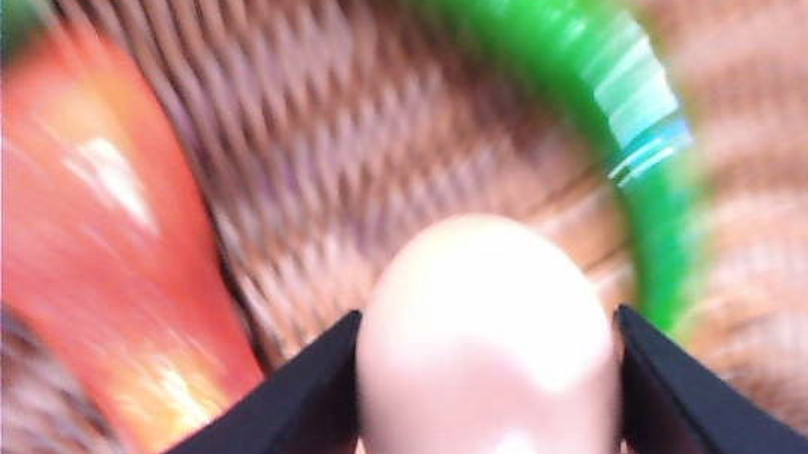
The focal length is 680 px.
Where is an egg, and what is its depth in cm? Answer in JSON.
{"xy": [488, 384], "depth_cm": 8.8}
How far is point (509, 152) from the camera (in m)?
0.160
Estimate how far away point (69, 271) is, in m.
0.115
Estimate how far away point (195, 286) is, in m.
0.129
